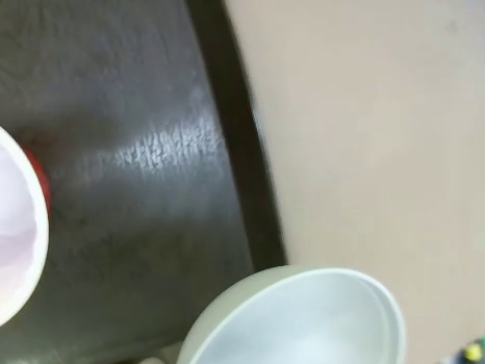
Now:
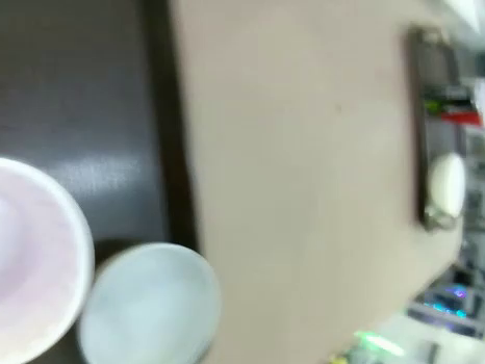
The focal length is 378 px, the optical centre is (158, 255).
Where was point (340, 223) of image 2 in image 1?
[475, 174]
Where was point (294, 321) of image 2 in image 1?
[415, 298]
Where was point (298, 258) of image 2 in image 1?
[421, 217]
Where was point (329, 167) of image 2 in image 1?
[455, 100]
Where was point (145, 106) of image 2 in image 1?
[190, 26]
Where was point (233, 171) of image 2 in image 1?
[324, 100]
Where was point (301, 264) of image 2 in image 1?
[425, 225]
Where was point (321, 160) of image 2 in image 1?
[443, 90]
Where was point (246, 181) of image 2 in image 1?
[343, 113]
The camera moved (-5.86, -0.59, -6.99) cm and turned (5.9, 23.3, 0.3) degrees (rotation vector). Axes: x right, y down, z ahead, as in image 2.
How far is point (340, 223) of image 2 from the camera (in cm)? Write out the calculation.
Same point in image 1: (475, 174)
Lens distortion: too large to triangulate
Estimated depth ≈ 44.9 cm
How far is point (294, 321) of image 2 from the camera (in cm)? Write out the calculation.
Same point in image 1: (415, 298)
Lens distortion: too large to triangulate
Estimated depth ≈ 43.9 cm
